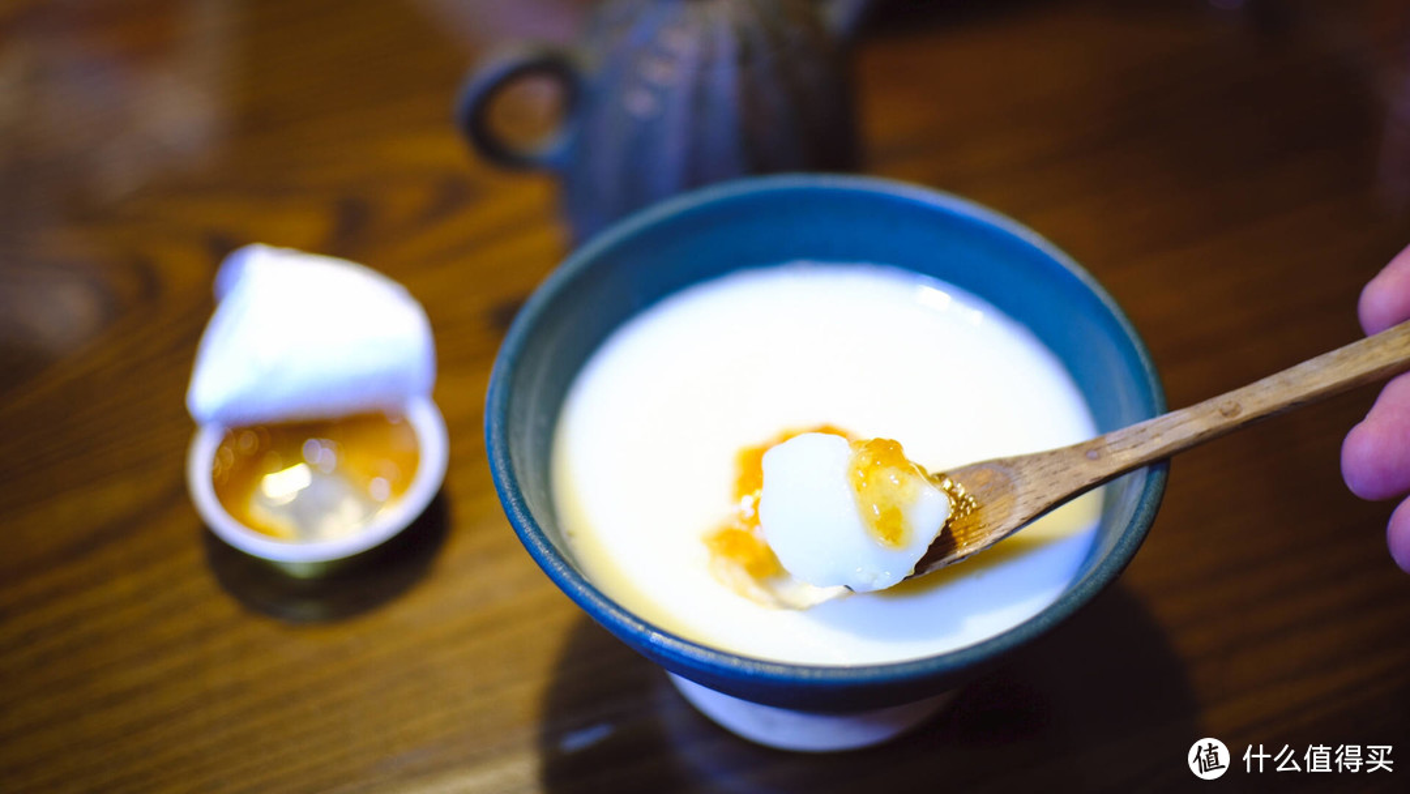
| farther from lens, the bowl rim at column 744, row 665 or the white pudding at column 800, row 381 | the white pudding |
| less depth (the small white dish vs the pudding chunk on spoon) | the pudding chunk on spoon |
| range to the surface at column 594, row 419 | 297 millimeters |
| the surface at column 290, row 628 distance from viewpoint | 301 millimeters |
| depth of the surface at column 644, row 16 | 340 millimeters |
